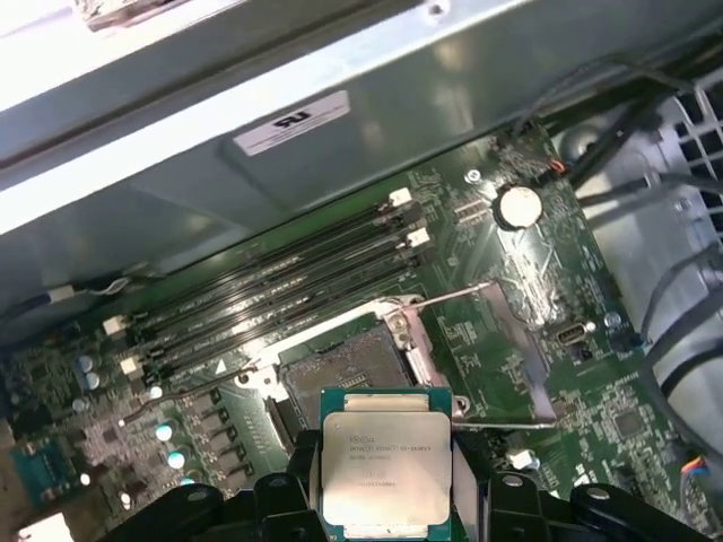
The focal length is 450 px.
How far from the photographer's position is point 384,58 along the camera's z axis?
3.03 inches

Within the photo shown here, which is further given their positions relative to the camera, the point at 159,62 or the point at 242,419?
the point at 242,419

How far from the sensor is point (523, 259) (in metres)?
0.226

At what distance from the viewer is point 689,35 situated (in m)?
0.205

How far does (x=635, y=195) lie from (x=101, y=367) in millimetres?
297

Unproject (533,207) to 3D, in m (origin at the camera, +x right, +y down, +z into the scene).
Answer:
(0.086, -0.035, 0.220)

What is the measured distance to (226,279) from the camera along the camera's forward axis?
22.6cm

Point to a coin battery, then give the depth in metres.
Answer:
[519,207], 0.221 metres

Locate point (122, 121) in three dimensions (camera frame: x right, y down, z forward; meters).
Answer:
(-0.041, -0.027, 0.076)

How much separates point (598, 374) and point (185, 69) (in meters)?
0.230

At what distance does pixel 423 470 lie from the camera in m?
0.150

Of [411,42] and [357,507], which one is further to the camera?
[357,507]

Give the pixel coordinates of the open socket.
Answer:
(339, 379)

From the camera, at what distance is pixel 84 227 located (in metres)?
0.124

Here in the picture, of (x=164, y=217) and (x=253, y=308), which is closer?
(x=164, y=217)

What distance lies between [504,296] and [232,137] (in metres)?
0.164

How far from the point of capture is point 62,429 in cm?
22.8

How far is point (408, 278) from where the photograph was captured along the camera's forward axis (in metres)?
0.226

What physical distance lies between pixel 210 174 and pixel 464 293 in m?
0.144
